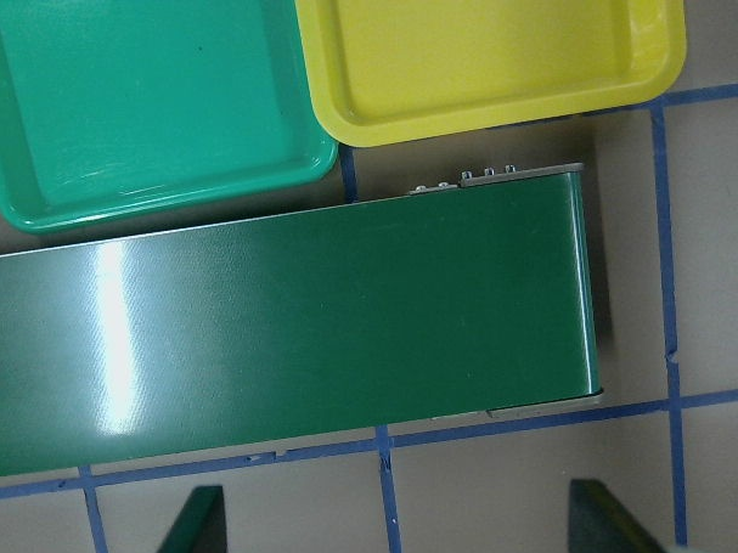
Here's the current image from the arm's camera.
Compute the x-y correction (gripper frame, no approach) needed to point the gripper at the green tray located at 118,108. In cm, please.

18.6 to the left, then 16.4 up

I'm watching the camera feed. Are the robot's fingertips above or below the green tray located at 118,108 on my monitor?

Below.

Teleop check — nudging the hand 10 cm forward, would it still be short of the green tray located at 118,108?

Yes.

